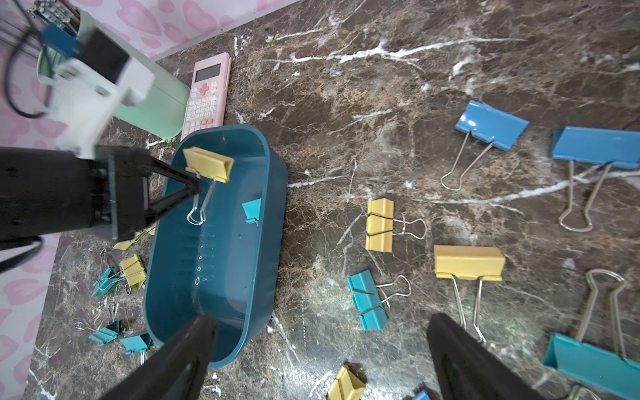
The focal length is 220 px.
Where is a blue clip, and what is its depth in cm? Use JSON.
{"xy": [374, 320], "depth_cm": 21.5}
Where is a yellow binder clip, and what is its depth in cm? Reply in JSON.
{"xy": [461, 261], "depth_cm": 19.7}
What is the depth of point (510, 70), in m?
0.225
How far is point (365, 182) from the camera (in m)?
0.262
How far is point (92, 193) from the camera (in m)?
0.168
